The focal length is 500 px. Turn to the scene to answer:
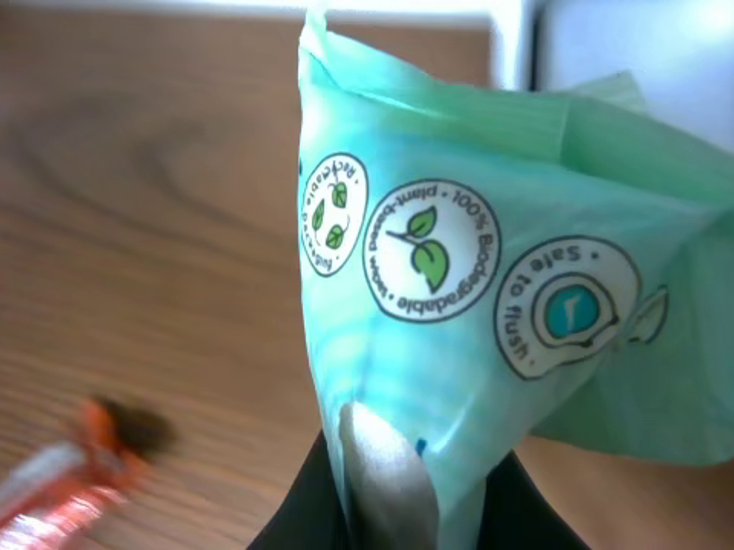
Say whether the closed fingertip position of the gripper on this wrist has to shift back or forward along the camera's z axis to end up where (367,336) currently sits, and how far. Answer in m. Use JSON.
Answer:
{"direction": "back", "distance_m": 0.029}

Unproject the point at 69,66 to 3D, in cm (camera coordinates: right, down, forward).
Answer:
(-17.2, -12.1, 29.5)

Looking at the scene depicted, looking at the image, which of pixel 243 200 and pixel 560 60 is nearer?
pixel 560 60

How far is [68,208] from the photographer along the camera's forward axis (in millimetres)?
262

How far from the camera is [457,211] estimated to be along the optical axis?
0.203 feet

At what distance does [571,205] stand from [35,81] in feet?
1.10

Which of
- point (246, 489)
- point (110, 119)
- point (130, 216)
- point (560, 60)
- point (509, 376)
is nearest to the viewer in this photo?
point (509, 376)

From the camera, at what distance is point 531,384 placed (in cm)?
6.0

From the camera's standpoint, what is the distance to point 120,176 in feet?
0.86

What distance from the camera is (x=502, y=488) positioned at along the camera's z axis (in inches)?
2.45

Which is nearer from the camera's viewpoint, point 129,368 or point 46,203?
point 129,368

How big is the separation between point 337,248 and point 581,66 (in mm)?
107

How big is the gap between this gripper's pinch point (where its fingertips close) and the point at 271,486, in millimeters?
124

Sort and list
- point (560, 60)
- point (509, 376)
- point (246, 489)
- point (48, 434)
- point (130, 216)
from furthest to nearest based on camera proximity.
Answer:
point (130, 216) → point (48, 434) → point (246, 489) → point (560, 60) → point (509, 376)

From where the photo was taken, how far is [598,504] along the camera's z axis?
176 millimetres

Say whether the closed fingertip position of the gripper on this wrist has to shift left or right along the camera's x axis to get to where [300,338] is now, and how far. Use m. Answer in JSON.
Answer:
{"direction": "left", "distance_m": 0.034}

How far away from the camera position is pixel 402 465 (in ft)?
0.20

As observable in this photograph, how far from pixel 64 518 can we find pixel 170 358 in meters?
0.07

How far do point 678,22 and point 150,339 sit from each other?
0.23 m

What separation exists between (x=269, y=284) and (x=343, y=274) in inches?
6.43

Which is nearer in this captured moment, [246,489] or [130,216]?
[246,489]

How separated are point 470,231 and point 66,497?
7.64 inches

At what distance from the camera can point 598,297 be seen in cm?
6.0

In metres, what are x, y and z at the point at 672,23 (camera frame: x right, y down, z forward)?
(0.086, -0.071, 0.133)

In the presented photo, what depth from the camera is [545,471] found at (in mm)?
183

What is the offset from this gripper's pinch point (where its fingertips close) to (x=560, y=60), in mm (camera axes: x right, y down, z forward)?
(50, -96, 43)

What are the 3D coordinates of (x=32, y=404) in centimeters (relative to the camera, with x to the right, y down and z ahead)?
(-15.0, 5.8, 23.0)
